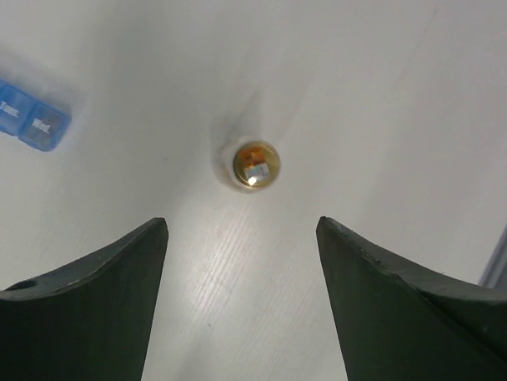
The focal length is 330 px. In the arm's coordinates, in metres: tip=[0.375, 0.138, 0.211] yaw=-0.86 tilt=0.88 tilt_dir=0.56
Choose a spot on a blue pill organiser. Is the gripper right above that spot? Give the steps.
Blue pill organiser: at (19, 110)
Where the gripper would land: (210, 200)
Gap right in the image ≈ -0.168 m
Gap up in the image ≈ 0.081 m
Image right, in the arm's axes = (cos(yaw), sin(yaw)) = (cos(-0.86), sin(-0.86)) = (0.652, -0.758)
Image up, in the arm's axes = (-sin(yaw), cos(yaw)) = (0.758, 0.652)
Move = gap right × image right + gap up × image up = -0.168 × (0.652, -0.758) + 0.081 × (0.758, 0.652) = (-0.048, 0.180) m
New position = tip + move = (0.375, 0.138) + (-0.048, 0.180) = (0.327, 0.318) m
Length of the move = √((-0.048)² + 0.180²) = 0.186 m
Lined up (within 0.02 m)? 0.186 ≥ 0.02, so no
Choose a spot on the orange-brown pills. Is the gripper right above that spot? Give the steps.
Orange-brown pills: at (256, 162)
Where the gripper would land: (210, 200)
Gap right in the image ≈ 0.027 m
Gap up in the image ≈ 0.033 m
Image right, in the arm's axes = (cos(yaw), sin(yaw)) = (cos(-0.86), sin(-0.86)) = (0.652, -0.758)
Image up, in the arm's axes = (-sin(yaw), cos(yaw)) = (0.758, 0.652)
Move = gap right × image right + gap up × image up = 0.027 × (0.652, -0.758) + 0.033 × (0.758, 0.652) = (0.043, 0.001) m
New position = tip + move = (0.375, 0.138) + (0.043, 0.001) = (0.418, 0.139) m
Length of the move = √(0.043² + 0.001²) = 0.043 m
Lined up (within 0.02 m)? 0.043 ≥ 0.02, so no
